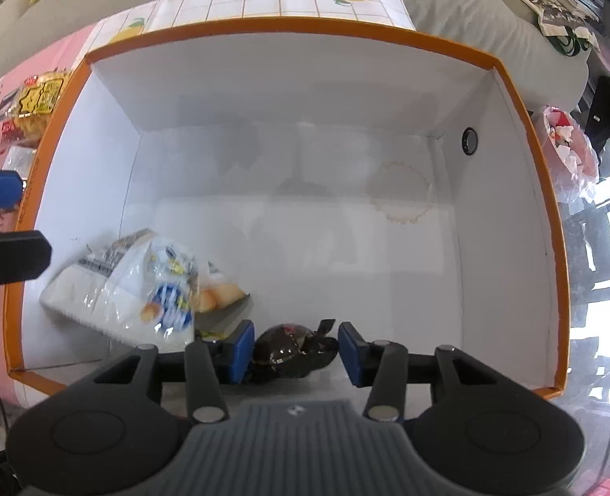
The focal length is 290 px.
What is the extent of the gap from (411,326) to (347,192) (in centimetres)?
11.7

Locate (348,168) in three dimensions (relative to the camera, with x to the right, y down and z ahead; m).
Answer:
(0.036, -0.066, 0.240)

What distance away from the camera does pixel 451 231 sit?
230mm

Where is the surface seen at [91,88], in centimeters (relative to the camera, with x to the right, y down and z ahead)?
(-15.3, -11.8, 15.1)

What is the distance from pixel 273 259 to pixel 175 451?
18.4cm

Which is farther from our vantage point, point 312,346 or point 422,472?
point 312,346

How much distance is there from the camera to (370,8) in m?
0.31

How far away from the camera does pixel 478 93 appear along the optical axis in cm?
17.5

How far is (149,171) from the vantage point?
0.764 feet

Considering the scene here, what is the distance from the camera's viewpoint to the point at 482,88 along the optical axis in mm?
169

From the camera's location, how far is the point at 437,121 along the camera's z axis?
0.733 feet

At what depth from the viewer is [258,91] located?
20.0 cm

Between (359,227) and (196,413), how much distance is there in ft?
0.64

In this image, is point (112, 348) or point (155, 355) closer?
point (155, 355)

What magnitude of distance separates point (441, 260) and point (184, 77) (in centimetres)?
24.3

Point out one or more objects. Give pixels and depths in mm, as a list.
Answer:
- small dark wrapped snack (289,348): 140 mm

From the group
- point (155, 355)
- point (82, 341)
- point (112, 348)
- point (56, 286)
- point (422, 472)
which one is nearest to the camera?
point (422, 472)

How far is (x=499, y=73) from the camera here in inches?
5.77
